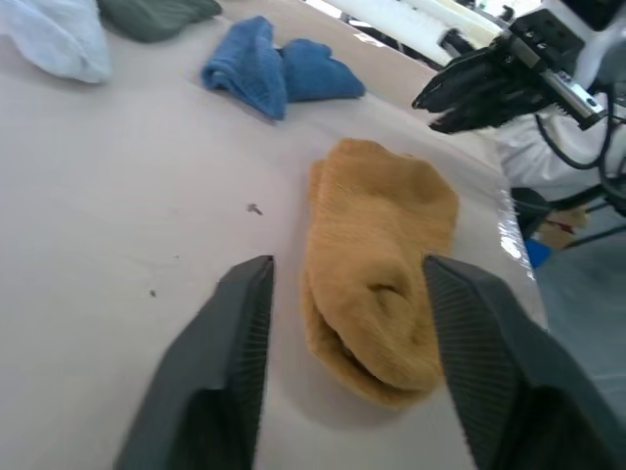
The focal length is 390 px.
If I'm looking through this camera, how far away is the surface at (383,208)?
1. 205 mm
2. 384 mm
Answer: 1.
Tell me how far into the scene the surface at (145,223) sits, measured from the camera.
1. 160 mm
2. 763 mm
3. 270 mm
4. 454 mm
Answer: 1.
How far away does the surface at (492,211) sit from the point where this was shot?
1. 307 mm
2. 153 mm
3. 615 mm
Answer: 1.
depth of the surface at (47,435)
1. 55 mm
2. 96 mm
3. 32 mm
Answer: 2.
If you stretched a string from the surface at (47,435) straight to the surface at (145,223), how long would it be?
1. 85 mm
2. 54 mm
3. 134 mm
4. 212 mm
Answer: 1.
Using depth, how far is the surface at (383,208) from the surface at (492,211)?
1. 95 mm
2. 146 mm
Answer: 2.
